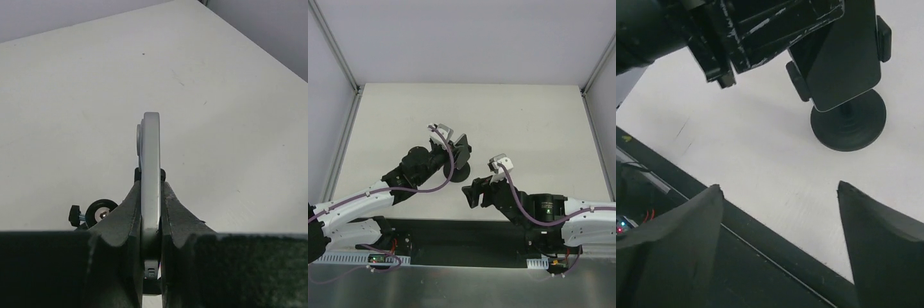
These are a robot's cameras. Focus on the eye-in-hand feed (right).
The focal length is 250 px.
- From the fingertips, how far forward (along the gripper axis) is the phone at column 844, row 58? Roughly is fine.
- It's 13 centimeters.
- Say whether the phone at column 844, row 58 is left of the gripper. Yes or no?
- No.
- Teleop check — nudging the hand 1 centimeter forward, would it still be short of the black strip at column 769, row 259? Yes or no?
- Yes.
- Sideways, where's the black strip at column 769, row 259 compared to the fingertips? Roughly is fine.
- It's 2 centimeters left.
